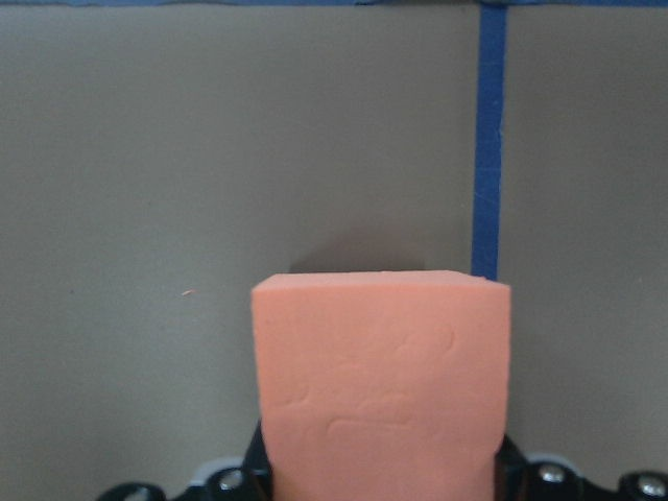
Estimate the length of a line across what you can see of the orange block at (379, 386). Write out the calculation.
Physical size ≈ 6.1 cm
Edge pixels: (259, 386), (506, 386)
Size in pixels = 506 - 259 = 247 px
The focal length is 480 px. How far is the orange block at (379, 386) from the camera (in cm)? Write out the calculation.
Depth = focal length * physical size / size in pixels = 480 * 6.1 / 247 = 11.9 cm
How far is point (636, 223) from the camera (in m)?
0.18
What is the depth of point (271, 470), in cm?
11.7
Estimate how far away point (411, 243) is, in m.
0.18
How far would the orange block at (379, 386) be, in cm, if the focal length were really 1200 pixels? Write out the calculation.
Depth = focal length * physical size / size in pixels = 1200 * 6.1 / 247 = 29.6 cm
